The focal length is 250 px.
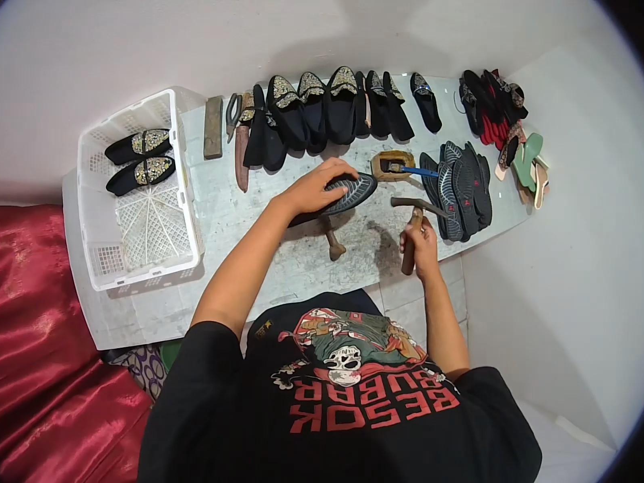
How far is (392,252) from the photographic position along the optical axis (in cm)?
75.5

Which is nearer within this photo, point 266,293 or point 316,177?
point 316,177

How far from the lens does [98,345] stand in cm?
56.6

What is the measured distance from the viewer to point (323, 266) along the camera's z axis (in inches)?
28.00

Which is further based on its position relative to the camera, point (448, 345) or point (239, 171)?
point (239, 171)

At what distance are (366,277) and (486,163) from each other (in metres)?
0.691

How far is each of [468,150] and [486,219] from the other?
0.259 m

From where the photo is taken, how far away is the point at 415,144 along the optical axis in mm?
761

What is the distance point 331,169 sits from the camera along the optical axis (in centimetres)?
48.5

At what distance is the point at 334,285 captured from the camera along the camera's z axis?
28.02 inches

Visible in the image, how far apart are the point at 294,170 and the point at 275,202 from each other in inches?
10.38

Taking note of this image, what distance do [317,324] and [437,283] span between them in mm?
260

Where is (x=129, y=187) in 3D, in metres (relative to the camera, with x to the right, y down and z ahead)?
(-0.599, -0.174, 0.595)

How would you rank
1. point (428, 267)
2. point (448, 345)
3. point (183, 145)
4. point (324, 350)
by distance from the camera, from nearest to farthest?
point (324, 350) → point (448, 345) → point (428, 267) → point (183, 145)

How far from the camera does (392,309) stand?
1.533 meters

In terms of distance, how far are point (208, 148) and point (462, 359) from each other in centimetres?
81.5

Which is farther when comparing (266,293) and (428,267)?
(266,293)

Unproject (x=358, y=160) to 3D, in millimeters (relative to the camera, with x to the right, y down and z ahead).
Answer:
(113, -246, 731)

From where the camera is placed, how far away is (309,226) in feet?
2.306

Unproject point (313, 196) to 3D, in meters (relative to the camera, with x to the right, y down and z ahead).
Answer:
(-0.015, -0.086, 0.474)

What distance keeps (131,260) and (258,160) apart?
1.663 ft

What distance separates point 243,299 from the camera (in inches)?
14.96

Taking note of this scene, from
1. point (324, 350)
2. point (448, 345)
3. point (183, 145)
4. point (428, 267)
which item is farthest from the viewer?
point (183, 145)
